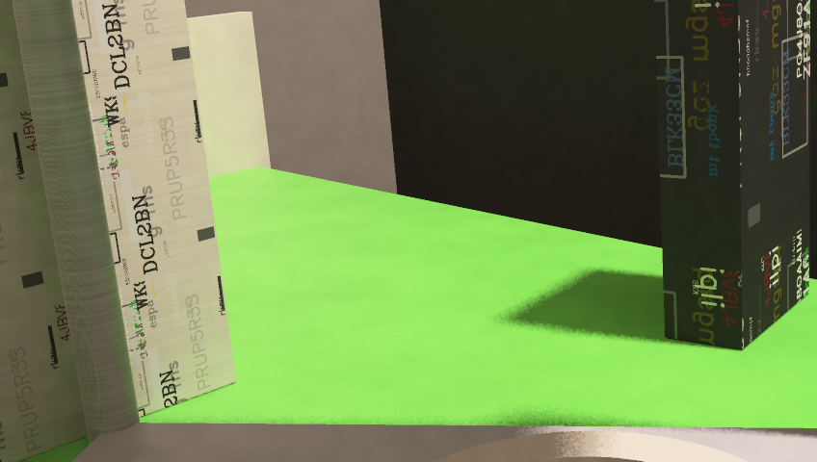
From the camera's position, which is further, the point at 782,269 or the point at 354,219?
the point at 354,219

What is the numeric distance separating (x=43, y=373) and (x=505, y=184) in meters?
0.639

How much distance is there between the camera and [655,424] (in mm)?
444

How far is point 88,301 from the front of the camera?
0.438 m

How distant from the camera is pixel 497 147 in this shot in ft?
3.421

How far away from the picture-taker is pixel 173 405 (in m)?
0.507

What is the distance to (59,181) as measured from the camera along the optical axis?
425 mm

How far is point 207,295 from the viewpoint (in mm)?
510

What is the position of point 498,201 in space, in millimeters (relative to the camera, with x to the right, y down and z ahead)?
(86, -28, 1059)

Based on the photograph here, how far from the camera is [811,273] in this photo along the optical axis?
802 millimetres

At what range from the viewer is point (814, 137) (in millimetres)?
775

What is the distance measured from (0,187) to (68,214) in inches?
1.38

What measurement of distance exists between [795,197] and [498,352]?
0.542 feet

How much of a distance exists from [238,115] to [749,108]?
628 mm

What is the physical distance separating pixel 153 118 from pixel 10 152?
0.064m

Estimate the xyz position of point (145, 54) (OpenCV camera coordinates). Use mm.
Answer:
(-112, -75, 473)

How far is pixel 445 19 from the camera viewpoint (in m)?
1.061

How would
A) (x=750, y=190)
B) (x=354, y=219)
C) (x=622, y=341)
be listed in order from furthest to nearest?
1. (x=354, y=219)
2. (x=622, y=341)
3. (x=750, y=190)

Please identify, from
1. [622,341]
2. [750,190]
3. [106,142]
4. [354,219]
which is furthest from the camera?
[354,219]

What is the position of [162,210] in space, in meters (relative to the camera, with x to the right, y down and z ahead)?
(-0.108, -0.009, 0.489)

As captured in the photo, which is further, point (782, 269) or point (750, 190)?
point (782, 269)

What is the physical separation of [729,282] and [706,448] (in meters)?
0.228
